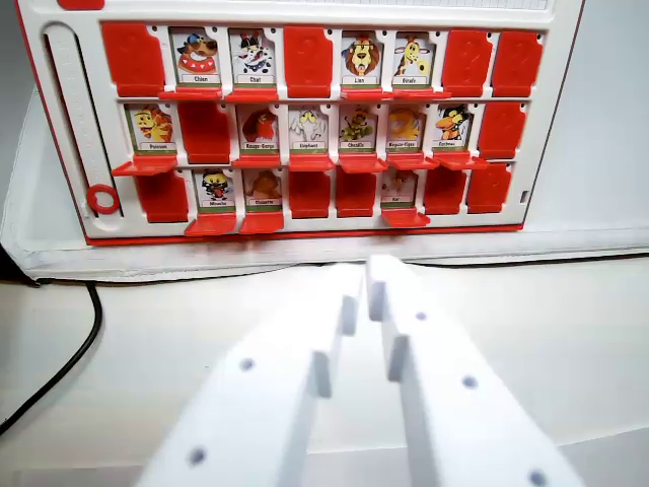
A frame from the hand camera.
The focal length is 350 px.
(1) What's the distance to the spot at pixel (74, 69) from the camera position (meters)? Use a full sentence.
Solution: The spot at pixel (74, 69) is at a depth of 0.191 m.
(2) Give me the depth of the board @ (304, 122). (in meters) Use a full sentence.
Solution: The z-distance from the camera to the board @ (304, 122) is 0.226 m.
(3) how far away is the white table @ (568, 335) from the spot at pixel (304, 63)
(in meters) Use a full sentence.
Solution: From the spot at pixel (304, 63) to the white table @ (568, 335) it is 0.270 m.
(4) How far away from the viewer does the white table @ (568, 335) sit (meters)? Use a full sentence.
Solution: The camera is separated from the white table @ (568, 335) by 0.265 m.
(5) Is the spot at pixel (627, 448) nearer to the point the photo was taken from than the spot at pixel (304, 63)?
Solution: No.
